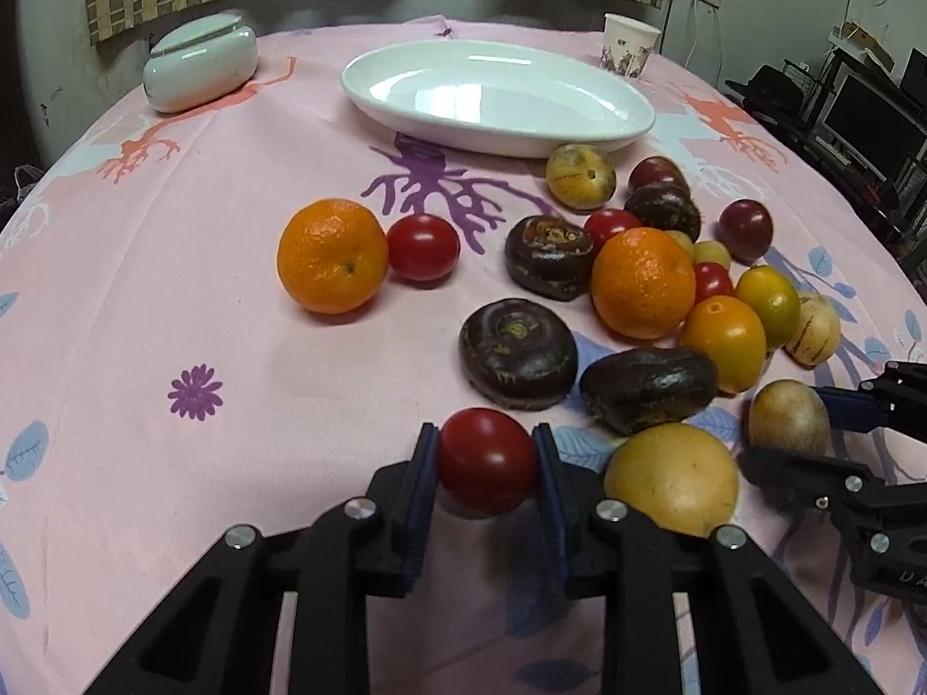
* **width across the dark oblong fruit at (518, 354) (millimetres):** 41
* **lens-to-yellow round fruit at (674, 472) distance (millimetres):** 102
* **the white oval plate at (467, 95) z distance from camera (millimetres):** 304
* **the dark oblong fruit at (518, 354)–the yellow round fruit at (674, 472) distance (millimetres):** 63
